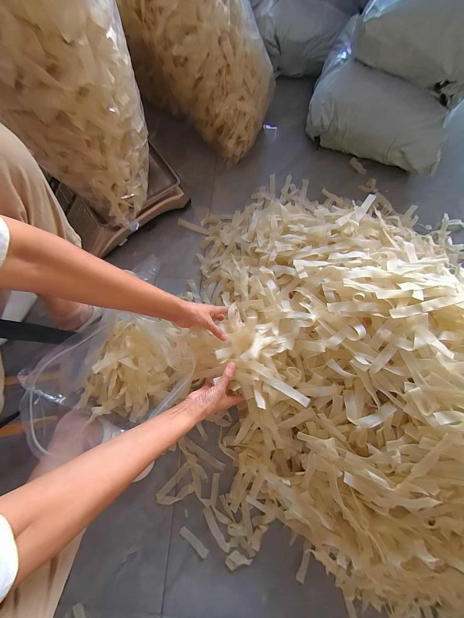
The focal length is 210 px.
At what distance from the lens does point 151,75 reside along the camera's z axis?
0.585 m

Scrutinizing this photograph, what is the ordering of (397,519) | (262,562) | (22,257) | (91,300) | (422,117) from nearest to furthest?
(22,257), (91,300), (397,519), (262,562), (422,117)

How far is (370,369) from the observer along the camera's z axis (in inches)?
14.66

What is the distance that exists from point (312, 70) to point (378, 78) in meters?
0.261

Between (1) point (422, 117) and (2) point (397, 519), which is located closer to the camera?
(2) point (397, 519)

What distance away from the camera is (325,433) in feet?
1.305

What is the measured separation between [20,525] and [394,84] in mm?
1055

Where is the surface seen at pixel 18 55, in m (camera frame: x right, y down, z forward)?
(-0.274, -0.325, 0.266)

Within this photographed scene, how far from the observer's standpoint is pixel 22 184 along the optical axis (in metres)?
0.255

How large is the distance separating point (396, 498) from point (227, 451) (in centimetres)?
32.6

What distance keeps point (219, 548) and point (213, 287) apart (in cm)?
62.3

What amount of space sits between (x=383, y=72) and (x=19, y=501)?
3.430 ft

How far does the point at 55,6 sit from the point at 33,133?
172mm

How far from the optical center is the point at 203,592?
18.46 inches

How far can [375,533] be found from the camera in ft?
1.200

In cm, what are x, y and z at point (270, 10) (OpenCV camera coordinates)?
(10.7, -83.4, 57.9)

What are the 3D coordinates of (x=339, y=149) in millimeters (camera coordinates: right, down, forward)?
(332, -493, 639)

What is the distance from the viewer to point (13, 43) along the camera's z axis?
0.257 m

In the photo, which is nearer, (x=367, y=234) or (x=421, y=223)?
(x=367, y=234)

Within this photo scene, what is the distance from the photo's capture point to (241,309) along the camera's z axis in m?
0.507

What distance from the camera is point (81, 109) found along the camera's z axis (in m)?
0.342

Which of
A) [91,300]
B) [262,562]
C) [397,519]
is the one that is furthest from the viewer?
[262,562]
